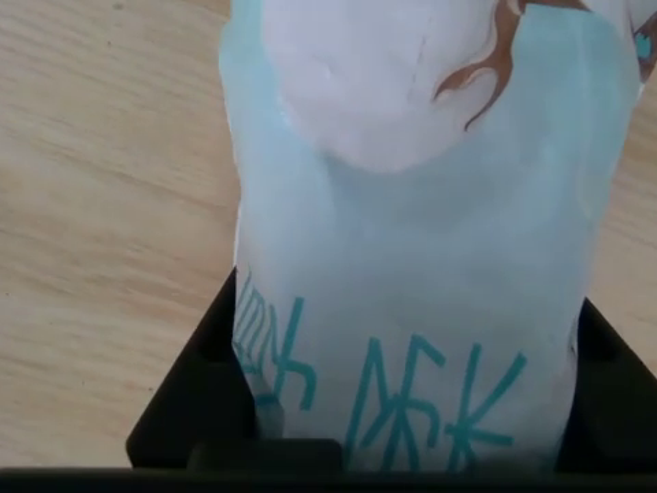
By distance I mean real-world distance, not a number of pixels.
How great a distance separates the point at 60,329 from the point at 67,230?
38 millimetres

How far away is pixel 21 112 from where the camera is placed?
0.579 feet

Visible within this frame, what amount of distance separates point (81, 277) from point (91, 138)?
0.175 feet

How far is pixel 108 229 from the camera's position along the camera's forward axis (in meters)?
0.180

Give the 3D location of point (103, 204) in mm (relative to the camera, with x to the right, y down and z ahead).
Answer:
(-87, -16, 180)

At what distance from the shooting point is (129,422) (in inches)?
7.14

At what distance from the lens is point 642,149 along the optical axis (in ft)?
0.635

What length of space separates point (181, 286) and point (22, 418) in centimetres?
7.9

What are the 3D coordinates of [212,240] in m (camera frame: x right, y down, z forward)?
(-0.044, -0.002, 0.175)

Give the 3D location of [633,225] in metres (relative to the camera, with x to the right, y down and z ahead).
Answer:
(0.139, -0.010, 0.196)

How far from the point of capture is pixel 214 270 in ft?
0.579

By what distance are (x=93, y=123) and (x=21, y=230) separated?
50mm

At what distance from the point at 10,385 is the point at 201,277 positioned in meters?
0.085

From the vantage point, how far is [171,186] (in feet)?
0.583

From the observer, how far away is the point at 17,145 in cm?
17.8

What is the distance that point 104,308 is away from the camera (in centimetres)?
18.0

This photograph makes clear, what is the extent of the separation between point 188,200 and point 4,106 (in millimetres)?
76

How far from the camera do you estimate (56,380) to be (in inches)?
7.15
